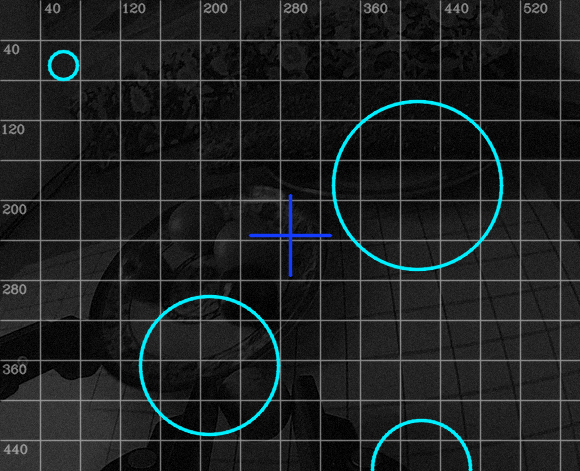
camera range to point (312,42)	33cm
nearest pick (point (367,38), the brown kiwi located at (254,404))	the brown kiwi located at (254,404)
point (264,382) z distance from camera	11cm
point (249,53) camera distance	34cm
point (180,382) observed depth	16cm
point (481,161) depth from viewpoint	20cm
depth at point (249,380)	11cm
